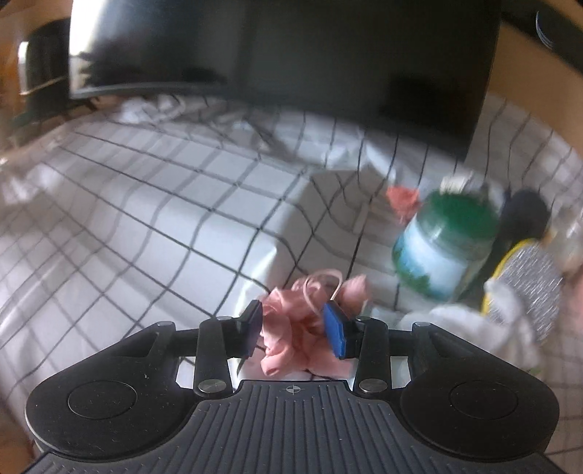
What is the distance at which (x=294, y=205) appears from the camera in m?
0.23

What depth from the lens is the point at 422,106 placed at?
9.38 inches

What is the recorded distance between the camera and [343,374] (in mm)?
157

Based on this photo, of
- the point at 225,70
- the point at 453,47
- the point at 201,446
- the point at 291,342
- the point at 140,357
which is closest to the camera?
the point at 201,446

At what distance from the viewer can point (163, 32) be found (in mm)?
270

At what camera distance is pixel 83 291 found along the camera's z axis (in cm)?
18.1

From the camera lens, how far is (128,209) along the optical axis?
0.752 feet

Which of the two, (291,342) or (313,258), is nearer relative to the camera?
(291,342)

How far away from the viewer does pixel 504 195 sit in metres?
0.29

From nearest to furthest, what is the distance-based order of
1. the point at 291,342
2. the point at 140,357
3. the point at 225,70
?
the point at 140,357
the point at 291,342
the point at 225,70

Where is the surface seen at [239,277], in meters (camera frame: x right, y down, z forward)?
(-0.040, 0.028, 0.200)

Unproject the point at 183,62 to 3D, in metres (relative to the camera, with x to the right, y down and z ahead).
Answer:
(-0.153, -0.247, 0.296)

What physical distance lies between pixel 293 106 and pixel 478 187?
221 millimetres

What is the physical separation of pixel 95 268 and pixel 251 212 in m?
0.15

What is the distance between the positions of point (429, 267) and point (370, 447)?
0.17 m

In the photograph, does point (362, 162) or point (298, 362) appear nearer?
point (298, 362)

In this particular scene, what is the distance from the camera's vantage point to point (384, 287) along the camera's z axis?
0.751 feet

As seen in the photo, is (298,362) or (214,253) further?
(214,253)

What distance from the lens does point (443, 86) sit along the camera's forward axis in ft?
0.71

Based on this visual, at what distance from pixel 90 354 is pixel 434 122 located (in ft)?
1.25

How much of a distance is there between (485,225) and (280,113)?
329 millimetres

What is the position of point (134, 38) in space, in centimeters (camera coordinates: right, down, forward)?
(-24.8, -31.5, 28.1)

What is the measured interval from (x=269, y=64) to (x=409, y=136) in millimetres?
180
